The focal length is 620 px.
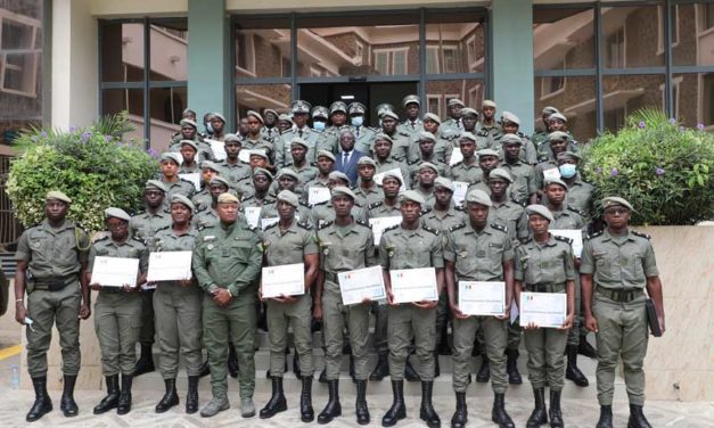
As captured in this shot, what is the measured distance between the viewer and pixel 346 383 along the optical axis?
6469 millimetres

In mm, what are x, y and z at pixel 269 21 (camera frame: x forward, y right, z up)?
(12016, -1712, 3769)

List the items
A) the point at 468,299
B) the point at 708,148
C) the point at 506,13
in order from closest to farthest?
the point at 468,299, the point at 708,148, the point at 506,13

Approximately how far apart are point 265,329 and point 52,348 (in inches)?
96.9

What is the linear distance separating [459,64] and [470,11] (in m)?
0.98

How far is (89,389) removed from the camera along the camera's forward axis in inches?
276

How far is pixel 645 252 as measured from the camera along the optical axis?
17.8 ft

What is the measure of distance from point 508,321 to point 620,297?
109cm

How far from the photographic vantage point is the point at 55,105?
1149 cm

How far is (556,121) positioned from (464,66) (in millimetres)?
3692

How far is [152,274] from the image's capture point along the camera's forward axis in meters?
5.87

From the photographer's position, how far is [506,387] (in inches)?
225

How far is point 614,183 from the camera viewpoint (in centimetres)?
663

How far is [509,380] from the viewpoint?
638 centimetres

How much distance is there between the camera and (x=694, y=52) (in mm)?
11383

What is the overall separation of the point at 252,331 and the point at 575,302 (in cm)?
327

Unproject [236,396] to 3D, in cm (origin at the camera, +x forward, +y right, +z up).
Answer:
(645, -126, -191)

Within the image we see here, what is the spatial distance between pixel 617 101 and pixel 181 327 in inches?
359

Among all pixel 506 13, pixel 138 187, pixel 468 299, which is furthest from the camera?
pixel 506 13

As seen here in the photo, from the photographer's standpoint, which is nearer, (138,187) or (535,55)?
(138,187)

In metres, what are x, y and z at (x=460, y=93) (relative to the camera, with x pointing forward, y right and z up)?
(11.62, 1.96, 2.27)

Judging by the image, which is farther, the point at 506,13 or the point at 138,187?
the point at 506,13
